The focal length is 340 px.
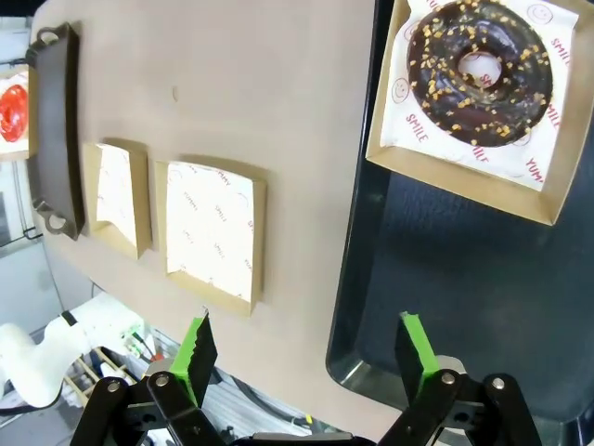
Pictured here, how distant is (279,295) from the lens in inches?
13.12

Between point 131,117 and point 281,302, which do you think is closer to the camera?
point 281,302

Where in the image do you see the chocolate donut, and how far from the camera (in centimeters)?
(480, 65), 16.3 centimeters

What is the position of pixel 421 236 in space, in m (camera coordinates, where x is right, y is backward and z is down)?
(0.090, -0.241, 0.004)

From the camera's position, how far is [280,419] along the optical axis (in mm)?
639

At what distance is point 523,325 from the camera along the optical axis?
0.218m

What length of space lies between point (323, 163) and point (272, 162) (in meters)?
0.049

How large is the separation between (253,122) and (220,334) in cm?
25.9

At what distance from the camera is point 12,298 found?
282.7 cm

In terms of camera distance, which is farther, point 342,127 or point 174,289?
point 174,289

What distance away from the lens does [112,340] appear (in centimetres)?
72.2

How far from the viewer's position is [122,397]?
0.268 feet

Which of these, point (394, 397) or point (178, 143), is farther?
point (178, 143)

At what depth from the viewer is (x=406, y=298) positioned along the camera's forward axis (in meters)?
0.262

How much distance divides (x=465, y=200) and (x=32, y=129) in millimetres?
539

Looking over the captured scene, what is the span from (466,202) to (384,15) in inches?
5.46

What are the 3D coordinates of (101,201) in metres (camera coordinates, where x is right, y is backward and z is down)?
(-0.303, -0.449, -0.045)

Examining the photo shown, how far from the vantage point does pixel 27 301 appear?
3.007 metres
